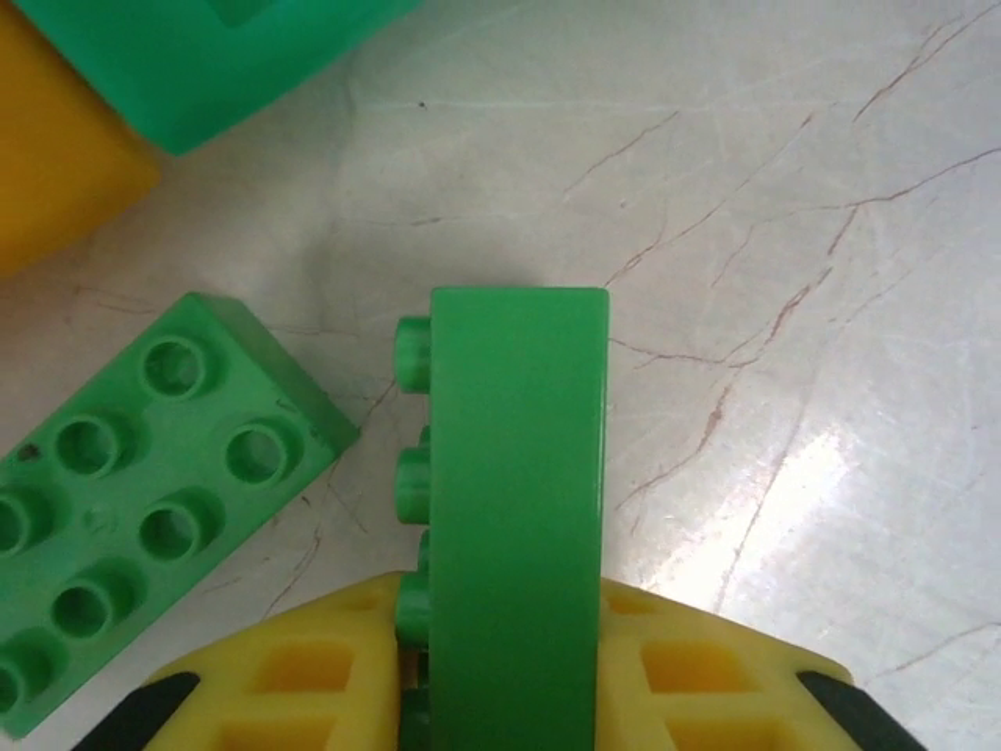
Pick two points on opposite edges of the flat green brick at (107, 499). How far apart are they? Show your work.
Real size ≈ 3.1 cm
Endpoints: (40, 424), (188, 589)
Size in the image = √((188 − 40)² + (589 − 424)²) = 222 px
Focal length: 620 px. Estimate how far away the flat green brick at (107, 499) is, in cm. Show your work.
Depth = focal length × real size ÷ size in the image = 620 × 3.1 ÷ 222 = 8.7 cm
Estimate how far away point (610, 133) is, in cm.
10.5
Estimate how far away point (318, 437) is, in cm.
8.6
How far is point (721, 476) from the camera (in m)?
0.110
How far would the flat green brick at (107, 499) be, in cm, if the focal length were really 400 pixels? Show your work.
Depth = focal length × real size ÷ size in the image = 400 × 3.1 ÷ 222 = 5.6 cm
